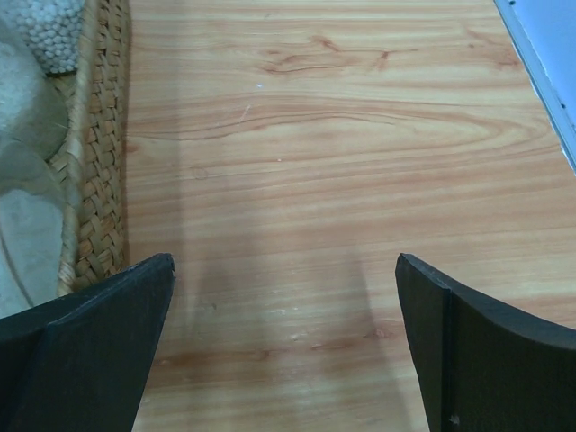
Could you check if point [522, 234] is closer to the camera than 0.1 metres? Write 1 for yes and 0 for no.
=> 0
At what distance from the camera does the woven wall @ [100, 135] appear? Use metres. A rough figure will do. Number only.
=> 0.18
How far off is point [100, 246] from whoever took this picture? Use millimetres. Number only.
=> 166
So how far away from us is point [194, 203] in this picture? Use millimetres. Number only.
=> 203
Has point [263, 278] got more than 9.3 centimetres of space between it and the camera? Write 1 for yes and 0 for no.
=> 1
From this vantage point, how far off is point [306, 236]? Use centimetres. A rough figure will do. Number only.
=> 20
